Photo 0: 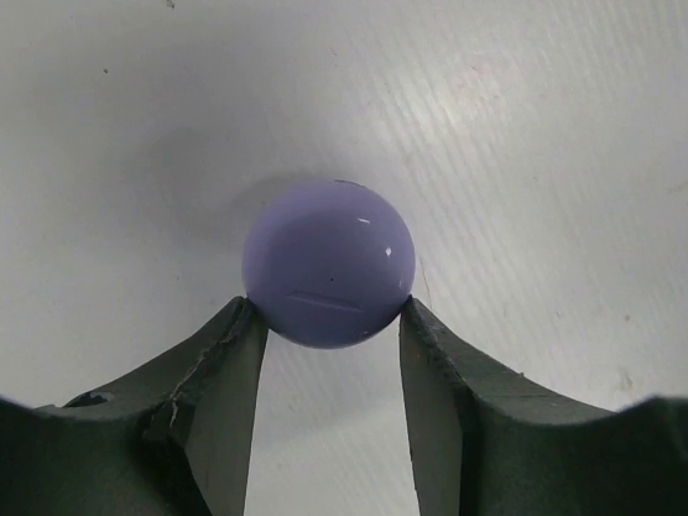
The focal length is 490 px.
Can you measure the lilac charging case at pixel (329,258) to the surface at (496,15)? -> 9.6 cm
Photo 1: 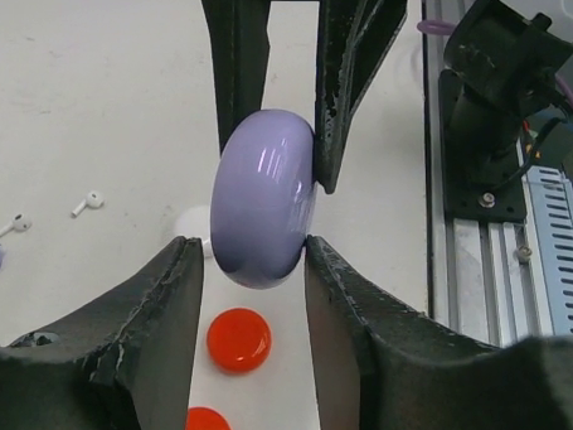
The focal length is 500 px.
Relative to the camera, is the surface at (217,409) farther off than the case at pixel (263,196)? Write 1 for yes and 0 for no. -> 1
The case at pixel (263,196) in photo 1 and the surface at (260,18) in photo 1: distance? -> 6.9 cm
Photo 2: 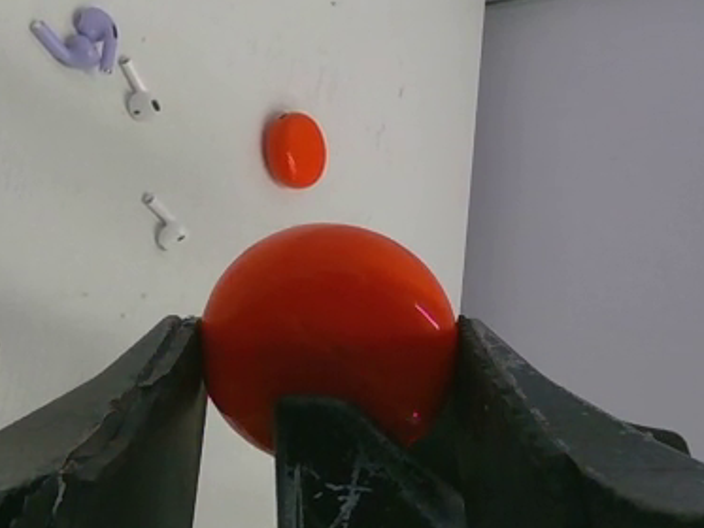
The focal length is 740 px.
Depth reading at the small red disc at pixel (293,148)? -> 46.0 cm
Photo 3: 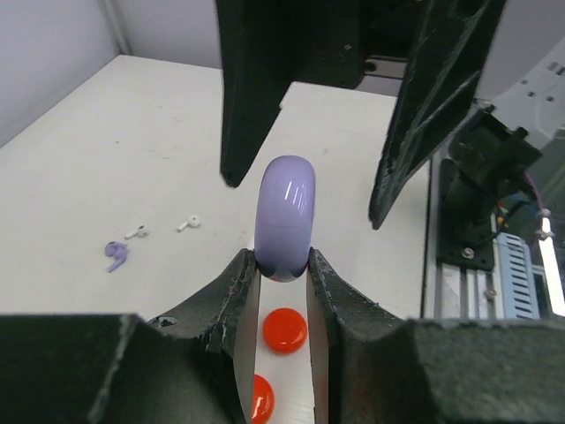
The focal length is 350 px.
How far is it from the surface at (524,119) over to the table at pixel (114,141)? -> 59.6 cm
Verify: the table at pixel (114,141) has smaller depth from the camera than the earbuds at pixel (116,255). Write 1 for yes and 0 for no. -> 0
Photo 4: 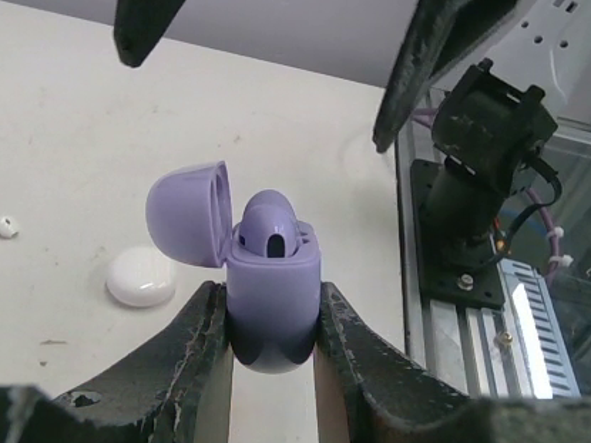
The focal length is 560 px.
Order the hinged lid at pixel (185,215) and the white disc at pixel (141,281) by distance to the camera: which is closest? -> the hinged lid
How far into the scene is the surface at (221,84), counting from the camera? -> 65.5 cm
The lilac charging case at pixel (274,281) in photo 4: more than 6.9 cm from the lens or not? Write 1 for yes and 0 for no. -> 1
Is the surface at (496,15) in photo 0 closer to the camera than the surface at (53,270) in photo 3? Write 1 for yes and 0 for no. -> 1
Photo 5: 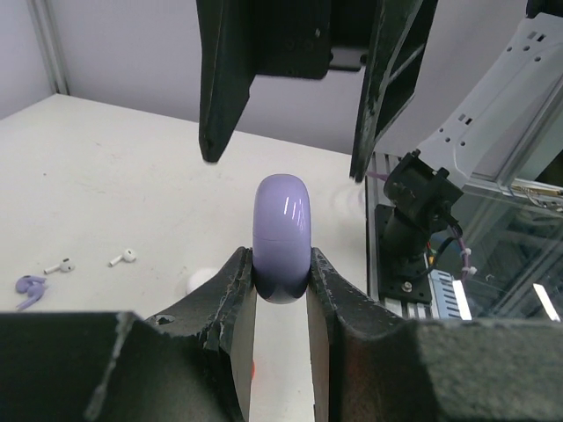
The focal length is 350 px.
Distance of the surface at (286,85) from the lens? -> 71.4 cm
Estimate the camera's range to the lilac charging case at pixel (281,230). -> 11.1 cm
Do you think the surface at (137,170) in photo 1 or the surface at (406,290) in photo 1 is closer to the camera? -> the surface at (406,290) in photo 1
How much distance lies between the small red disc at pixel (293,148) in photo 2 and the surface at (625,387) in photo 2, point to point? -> 40.5 cm
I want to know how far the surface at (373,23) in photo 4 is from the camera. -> 73.0 cm
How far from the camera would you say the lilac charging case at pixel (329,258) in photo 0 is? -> 12.7 cm
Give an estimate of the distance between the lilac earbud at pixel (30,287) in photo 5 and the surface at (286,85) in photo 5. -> 56.3 cm
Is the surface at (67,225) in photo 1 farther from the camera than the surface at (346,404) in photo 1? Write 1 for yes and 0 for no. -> 1
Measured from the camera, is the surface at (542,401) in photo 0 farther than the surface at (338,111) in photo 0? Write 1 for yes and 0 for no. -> 0
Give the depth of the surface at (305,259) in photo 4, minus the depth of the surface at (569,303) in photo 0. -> -6.7 cm
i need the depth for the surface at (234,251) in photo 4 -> 11.6 cm
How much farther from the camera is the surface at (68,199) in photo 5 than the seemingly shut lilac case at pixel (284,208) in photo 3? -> 39.1 cm
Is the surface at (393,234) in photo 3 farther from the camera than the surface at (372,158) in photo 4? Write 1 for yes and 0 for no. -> 0
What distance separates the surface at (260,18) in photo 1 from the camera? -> 15.5 cm
